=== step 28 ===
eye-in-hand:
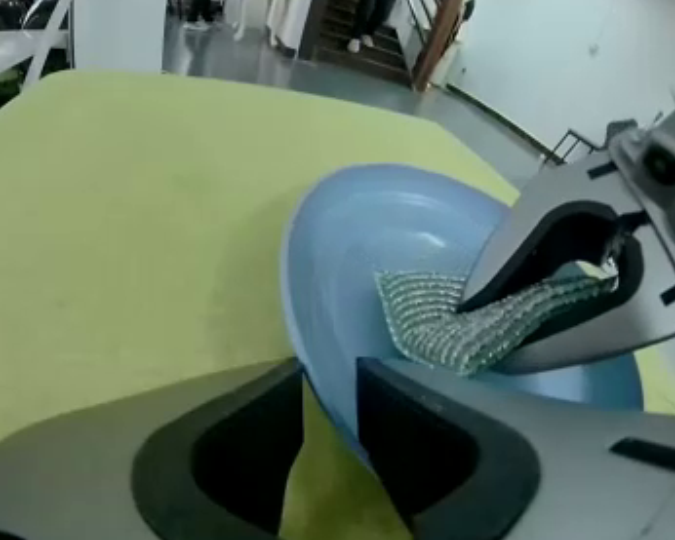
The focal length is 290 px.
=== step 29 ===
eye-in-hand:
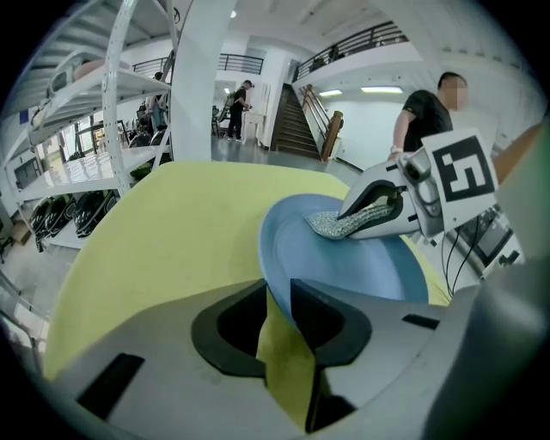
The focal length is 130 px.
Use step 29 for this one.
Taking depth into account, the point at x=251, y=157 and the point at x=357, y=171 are 295.6 centimetres apart.
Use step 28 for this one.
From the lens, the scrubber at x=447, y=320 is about 15.3 centimetres away.
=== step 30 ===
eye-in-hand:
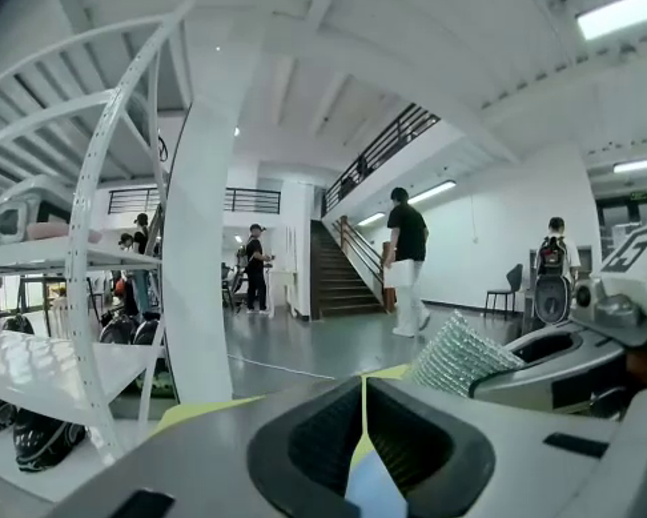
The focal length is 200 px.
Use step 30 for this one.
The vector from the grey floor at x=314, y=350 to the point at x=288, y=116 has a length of 618.8 centimetres.
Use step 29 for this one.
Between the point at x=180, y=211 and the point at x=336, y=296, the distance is 22.9 centimetres.
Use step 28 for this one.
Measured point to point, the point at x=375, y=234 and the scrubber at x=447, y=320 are 8.2 centimetres apart.
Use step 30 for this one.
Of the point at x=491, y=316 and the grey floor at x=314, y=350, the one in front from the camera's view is the grey floor at x=314, y=350.
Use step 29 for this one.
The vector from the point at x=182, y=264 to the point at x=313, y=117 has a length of 445.8 centimetres.
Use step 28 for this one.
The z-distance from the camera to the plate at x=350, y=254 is 18.8 centimetres.
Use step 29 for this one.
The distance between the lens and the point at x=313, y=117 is 319.2 centimetres.
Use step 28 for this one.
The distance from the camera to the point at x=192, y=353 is 12.9 centimetres.
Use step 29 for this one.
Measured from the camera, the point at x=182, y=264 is 12.2 centimetres away.
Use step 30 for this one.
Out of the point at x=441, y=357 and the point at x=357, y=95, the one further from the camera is the point at x=357, y=95.
